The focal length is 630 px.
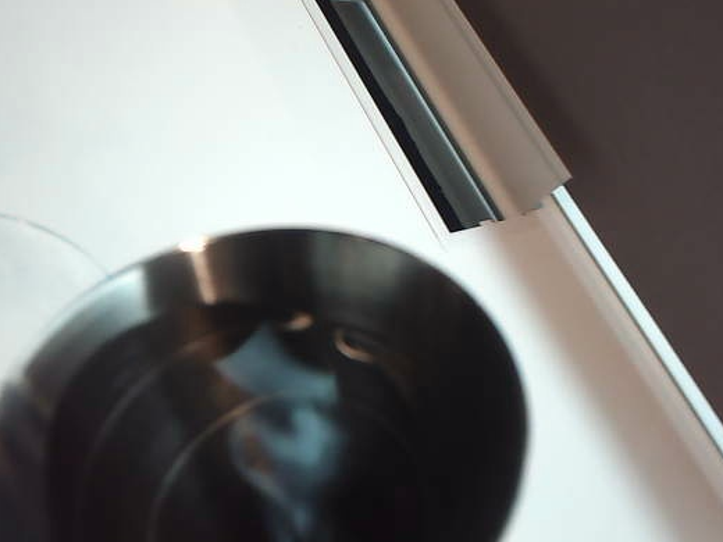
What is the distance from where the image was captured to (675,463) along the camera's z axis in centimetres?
47.2

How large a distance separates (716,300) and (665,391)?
0.090m

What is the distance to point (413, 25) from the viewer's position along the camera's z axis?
0.588m

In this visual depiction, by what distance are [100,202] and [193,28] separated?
0.177m

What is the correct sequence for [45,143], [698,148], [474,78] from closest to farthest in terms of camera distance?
[45,143] → [698,148] → [474,78]

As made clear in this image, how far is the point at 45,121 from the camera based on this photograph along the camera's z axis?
380 mm

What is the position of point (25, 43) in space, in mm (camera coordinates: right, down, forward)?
(-210, -142, 402)

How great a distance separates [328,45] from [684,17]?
27.3cm

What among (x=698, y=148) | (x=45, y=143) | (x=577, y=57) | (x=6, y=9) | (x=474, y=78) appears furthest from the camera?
(x=474, y=78)

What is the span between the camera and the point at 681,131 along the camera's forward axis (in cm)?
44.7

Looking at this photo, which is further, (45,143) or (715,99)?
(715,99)

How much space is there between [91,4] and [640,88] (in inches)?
15.62

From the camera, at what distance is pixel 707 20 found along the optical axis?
16.37 inches

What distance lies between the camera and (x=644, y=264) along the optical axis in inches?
19.59

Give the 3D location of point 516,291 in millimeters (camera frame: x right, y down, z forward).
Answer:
(121, 16, 490)

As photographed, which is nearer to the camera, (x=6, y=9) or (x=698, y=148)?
(x=6, y=9)

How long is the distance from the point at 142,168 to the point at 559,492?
13.25 inches

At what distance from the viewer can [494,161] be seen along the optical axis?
0.549 meters

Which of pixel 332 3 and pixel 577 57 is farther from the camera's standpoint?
pixel 332 3

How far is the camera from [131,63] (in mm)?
432

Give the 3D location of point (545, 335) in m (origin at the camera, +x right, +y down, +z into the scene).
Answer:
(0.141, 0.049, 0.480)

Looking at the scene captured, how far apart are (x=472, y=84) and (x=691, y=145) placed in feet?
0.625

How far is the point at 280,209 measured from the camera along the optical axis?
427 mm
